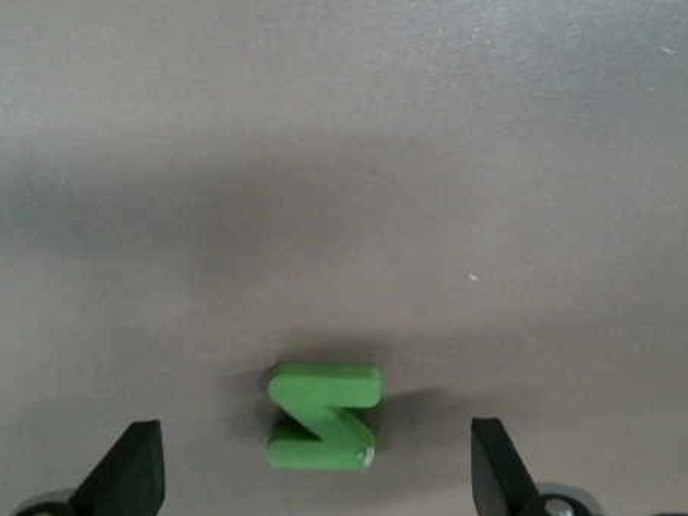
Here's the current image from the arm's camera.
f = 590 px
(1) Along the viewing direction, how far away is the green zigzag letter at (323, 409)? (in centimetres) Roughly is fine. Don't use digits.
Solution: seventeen centimetres
